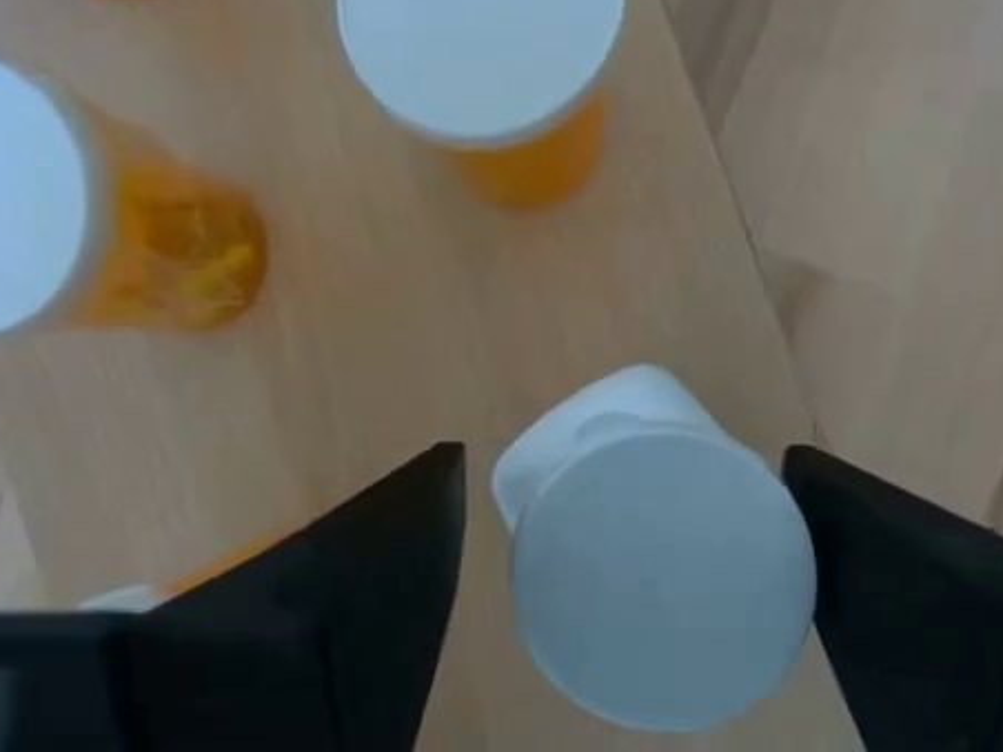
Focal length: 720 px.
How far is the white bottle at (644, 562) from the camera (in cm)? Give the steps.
Actual size ≈ 3.7 cm
Endpoints: (524, 643), (777, 475)
Size in pixels = sqrt((777 - 524)^2 + (643 - 475)^2) = 304 px
Depth = focal length * actual size / size in pixels = 720 * 3.7 / 304 = 8.8 cm
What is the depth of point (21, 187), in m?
0.111
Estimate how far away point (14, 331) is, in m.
0.114
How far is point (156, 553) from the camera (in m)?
0.180
